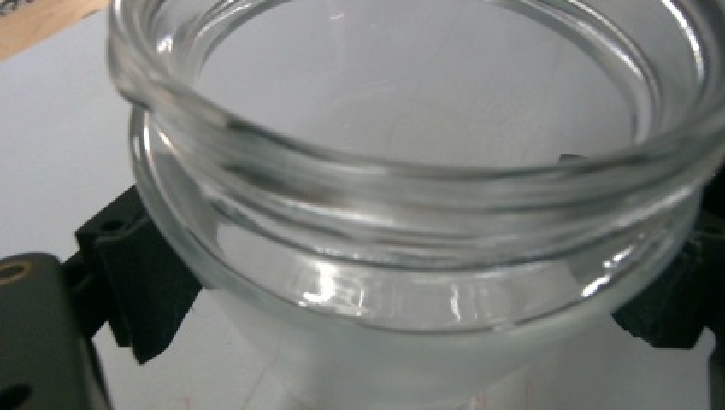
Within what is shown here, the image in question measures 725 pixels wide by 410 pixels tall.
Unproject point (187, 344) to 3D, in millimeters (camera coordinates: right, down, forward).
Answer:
(-83, 65, 173)

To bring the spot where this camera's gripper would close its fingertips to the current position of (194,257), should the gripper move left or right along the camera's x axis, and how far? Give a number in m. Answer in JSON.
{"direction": "left", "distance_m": 0.039}

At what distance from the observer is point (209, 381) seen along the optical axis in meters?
0.165

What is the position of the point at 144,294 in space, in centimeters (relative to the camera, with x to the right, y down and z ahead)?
(-4.2, 1.7, 7.1)

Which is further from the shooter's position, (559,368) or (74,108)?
(74,108)

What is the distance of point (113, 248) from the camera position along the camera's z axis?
67mm

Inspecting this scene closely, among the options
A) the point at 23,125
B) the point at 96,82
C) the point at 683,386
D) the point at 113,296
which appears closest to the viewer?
the point at 113,296

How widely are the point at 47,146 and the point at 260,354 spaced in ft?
0.665

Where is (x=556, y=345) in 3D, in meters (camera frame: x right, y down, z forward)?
(0.096, 0.070, 0.183)

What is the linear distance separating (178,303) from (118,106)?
24.5 centimetres

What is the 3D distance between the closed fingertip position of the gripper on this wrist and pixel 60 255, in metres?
0.189

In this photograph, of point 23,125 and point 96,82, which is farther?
point 96,82

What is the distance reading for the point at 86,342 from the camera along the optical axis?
0.055 m

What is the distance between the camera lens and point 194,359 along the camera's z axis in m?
0.170

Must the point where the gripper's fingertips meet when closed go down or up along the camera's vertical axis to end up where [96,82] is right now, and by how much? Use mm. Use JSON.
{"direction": "up", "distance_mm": 87}

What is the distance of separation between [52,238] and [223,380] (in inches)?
5.03

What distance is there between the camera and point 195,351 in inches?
6.77

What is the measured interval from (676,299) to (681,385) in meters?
0.152

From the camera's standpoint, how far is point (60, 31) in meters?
0.307

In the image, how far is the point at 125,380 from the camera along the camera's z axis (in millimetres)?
163

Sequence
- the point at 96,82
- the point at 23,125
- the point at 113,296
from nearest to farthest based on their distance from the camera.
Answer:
the point at 113,296 → the point at 23,125 → the point at 96,82

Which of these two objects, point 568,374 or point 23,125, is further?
point 23,125

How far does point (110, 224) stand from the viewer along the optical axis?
0.239 ft

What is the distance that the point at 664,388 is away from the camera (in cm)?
17.4

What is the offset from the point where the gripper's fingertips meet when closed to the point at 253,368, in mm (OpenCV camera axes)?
(-54, 79, 61)

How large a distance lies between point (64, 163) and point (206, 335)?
15.3 centimetres
